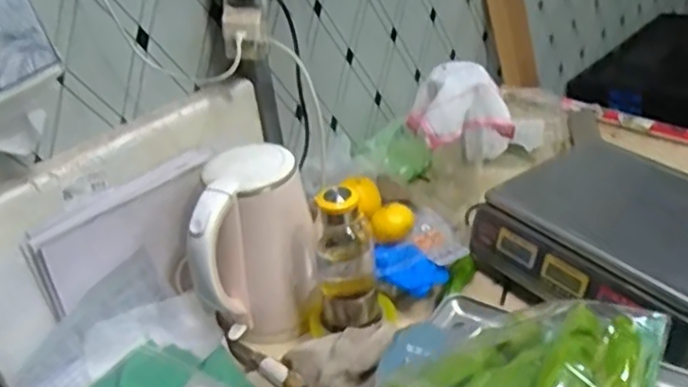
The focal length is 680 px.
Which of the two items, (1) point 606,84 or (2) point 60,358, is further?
(1) point 606,84

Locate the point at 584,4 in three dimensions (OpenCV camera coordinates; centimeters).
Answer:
(61.2, -48.2, 172.8)

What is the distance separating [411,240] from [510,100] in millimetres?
488

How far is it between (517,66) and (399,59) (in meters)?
0.366

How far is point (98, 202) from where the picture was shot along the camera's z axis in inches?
32.99

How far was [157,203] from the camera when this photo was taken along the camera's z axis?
2.889 ft

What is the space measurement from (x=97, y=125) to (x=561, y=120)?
82.3 centimetres

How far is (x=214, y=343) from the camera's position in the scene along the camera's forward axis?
3.020 feet

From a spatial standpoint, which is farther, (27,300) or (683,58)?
(683,58)

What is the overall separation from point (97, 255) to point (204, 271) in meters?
0.156

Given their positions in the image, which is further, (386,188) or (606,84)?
(606,84)

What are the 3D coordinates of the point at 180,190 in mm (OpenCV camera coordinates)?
(-215, -4, 897)

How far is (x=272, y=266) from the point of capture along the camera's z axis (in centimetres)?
85.9

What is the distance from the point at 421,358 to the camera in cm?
66.0

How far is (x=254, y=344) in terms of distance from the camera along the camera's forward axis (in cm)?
90.4

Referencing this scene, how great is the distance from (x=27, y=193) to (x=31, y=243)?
0.060 m

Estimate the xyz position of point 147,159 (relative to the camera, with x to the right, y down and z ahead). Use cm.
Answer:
(-24.8, -4.4, 85.8)

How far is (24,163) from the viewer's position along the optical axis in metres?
0.827

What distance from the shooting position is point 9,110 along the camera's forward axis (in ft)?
2.293

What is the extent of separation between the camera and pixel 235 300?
0.859 m

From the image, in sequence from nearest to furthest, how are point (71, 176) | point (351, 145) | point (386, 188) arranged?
point (71, 176)
point (386, 188)
point (351, 145)

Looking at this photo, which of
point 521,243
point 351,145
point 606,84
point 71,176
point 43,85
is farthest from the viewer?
point 606,84

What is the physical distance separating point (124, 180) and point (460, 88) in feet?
1.559
